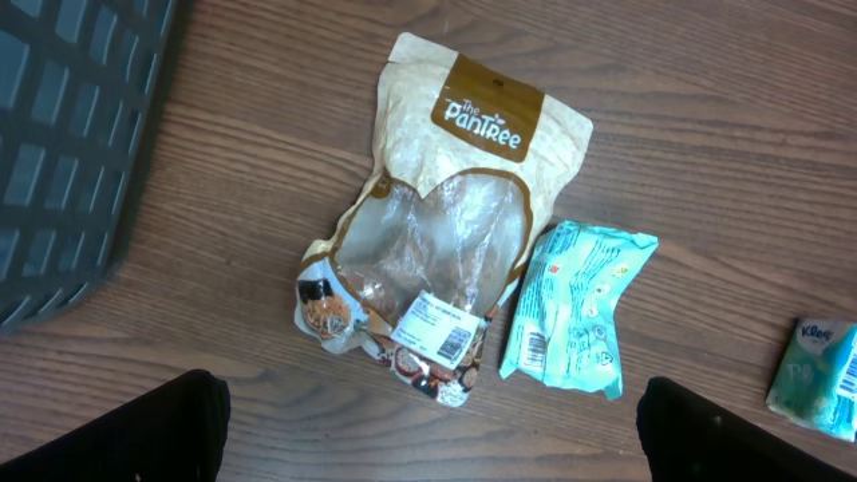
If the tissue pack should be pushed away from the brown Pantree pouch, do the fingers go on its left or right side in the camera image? left
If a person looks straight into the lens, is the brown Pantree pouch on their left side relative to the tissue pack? no
